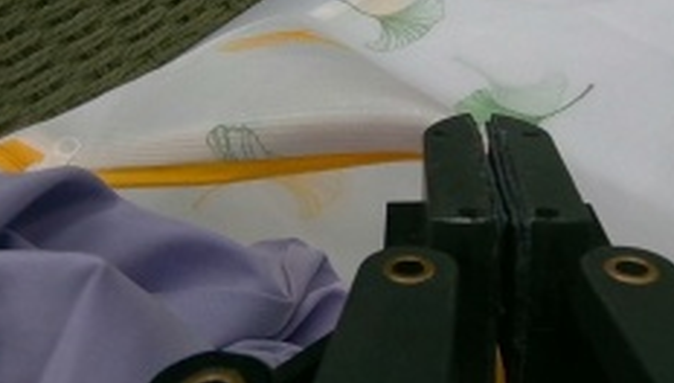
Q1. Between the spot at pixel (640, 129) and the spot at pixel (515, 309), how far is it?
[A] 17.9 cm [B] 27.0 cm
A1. [A]

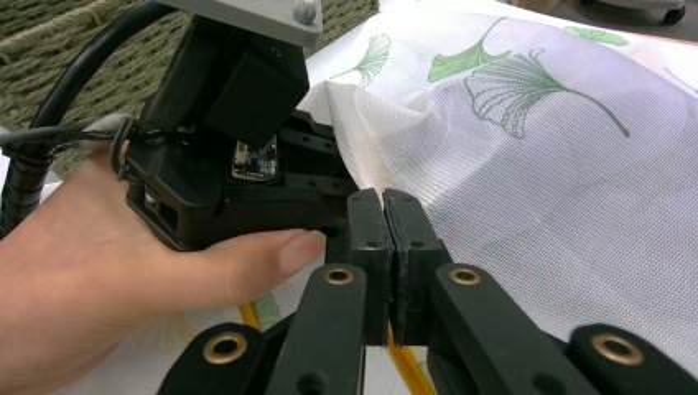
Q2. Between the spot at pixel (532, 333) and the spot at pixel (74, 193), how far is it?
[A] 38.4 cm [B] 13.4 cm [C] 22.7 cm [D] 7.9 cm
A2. [B]

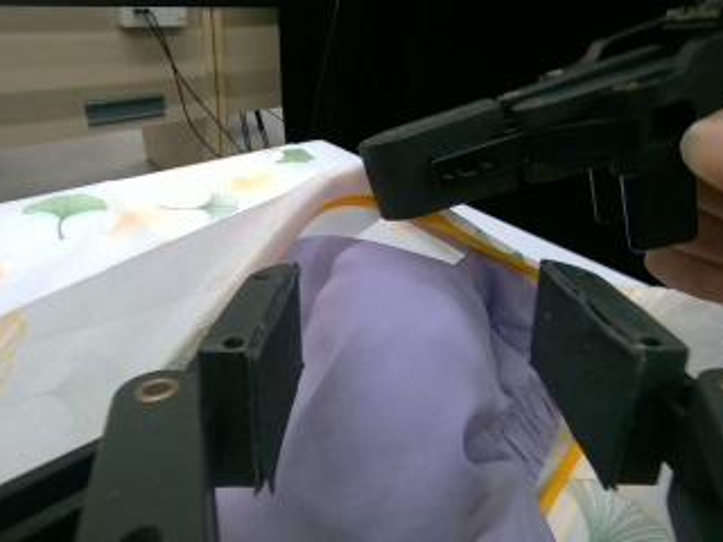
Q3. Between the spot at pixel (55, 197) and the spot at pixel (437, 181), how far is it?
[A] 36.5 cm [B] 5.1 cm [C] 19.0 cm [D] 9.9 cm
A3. [A]

